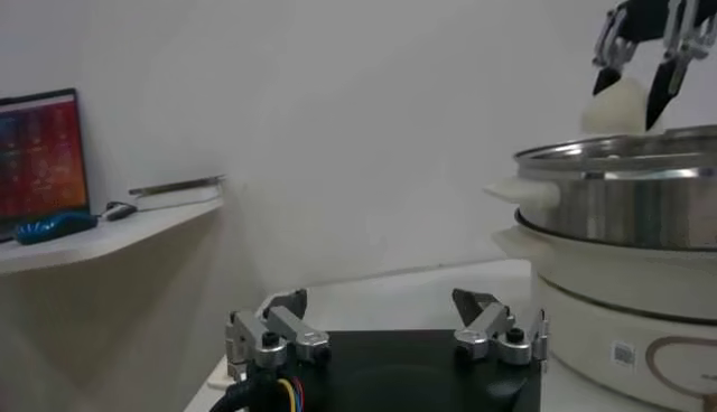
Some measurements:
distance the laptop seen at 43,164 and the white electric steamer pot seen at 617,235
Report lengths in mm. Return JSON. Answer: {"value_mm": 888}
